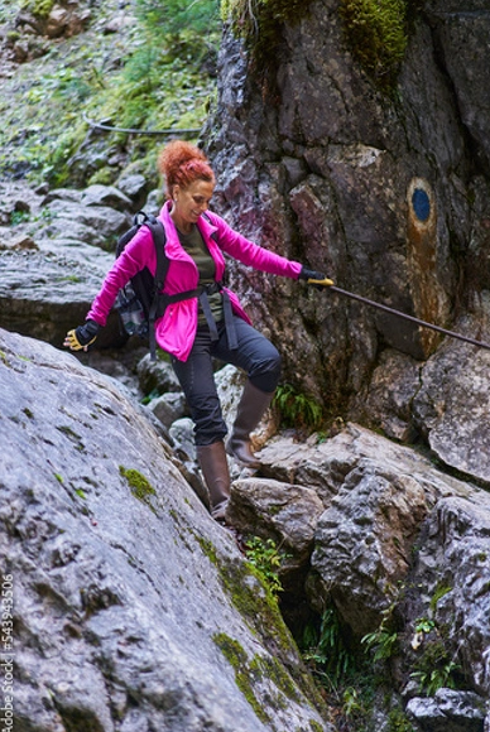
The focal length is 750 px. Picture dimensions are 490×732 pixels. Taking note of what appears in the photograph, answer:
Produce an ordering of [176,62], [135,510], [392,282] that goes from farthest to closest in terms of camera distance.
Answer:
[176,62]
[392,282]
[135,510]

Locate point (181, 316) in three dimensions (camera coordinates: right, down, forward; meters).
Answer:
(-0.46, -0.36, 5.46)

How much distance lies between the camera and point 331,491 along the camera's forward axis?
6217mm

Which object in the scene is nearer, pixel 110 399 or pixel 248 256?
pixel 110 399

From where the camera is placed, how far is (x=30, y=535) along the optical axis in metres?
2.78

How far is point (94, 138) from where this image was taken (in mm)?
13953

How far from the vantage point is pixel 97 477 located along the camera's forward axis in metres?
3.46

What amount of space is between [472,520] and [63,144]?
38.8 feet

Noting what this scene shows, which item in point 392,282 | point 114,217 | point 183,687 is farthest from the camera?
point 114,217

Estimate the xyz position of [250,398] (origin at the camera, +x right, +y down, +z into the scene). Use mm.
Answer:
(44, 249, 5792)

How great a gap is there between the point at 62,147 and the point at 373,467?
10.9 metres

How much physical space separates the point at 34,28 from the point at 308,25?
12.9 metres

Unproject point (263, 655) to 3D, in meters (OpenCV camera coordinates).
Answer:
(0.09, 1.38, 3.56)

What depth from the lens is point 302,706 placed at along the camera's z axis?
3.56 meters

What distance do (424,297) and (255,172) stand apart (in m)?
2.06

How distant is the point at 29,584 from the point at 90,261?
26.0 ft

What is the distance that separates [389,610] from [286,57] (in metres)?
5.05

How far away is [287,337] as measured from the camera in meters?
7.32

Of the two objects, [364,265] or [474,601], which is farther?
[364,265]

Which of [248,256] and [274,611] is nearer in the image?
[274,611]

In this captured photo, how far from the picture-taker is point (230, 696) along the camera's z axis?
8.79ft

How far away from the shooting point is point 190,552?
3.79 m

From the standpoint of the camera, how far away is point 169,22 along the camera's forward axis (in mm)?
12602
